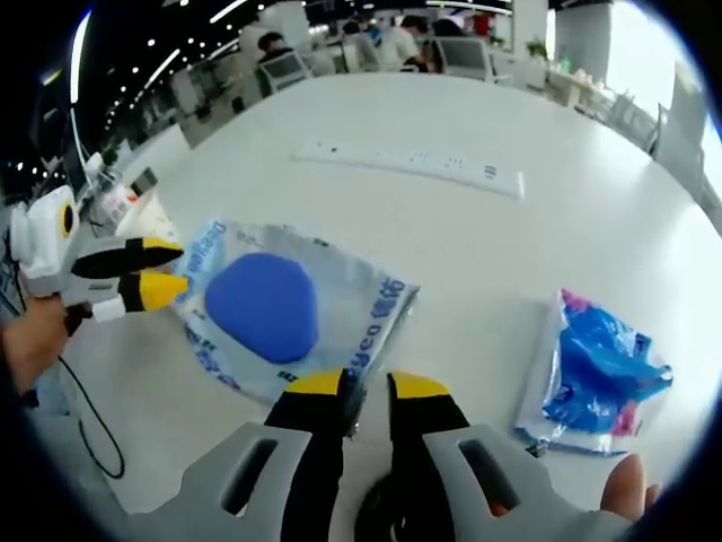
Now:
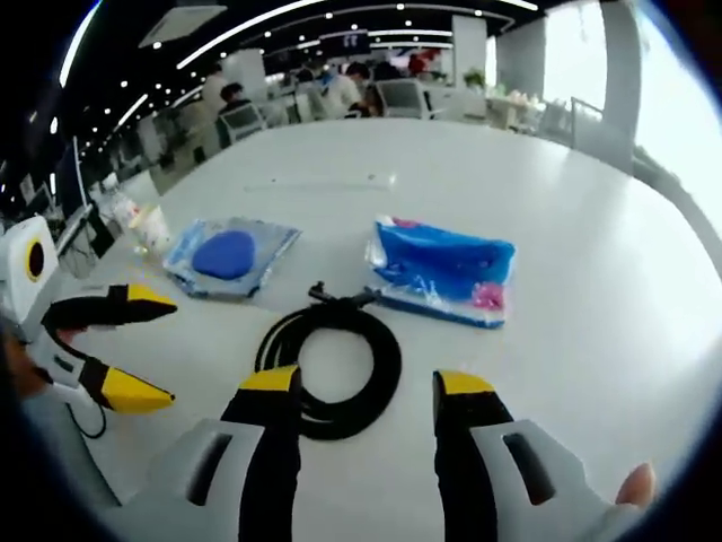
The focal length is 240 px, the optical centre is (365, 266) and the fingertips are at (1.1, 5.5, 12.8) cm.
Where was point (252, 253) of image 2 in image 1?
[312, 312]
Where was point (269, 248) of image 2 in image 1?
[345, 310]
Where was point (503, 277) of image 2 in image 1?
[645, 397]
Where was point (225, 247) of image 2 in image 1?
[261, 285]
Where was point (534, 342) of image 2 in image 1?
out of view
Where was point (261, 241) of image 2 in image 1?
[327, 289]
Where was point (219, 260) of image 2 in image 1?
[252, 309]
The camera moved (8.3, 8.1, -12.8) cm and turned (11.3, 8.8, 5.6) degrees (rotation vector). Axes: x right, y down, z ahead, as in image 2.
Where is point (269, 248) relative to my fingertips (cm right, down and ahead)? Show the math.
In image 1: (345, 310)
Lens distortion: small
With the camera's turn undone = (345, 310) rotated by (-11.3, -8.8, -5.6) degrees = (312, 367)
Shift in y = 367 - 248 = 119 px
Pixels from centre = 367 - 266 = 101 px
Depth = (focal length * move down - pixels from centre * move ahead) / shift = (240 * 8.1 - 101 * (-12.8)) / 119 = (1944 - (-1292.8)) / 119 = 3236.8 / 119 = 27.2 cm
Right of the camera ≈ -11.6 cm
Down from the camera ≈ -2.1 cm
From the fingertips = (right, down, depth) - fingertips = (-11.6, -2.1, 27.2) - (1.1, 5.5, 12.8) = (-12.7, -7.6, 14.4) cm
Between the fingers? no
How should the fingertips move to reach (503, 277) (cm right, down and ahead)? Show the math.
In image 1: (645, 397)
Lens distortion: too large to triangulate
Depth ≈ 19.7 cm
Right of the camera ≈ 12.9 cm
Down from the camera ≈ 1.0 cm
From the fingertips = (right, down, depth) - fingertips = (12.9, 1.0, 19.7) - (1.1, 5.5, 12.8) = (11.8, -4.5, 6.9) cm
Between the fingers? no
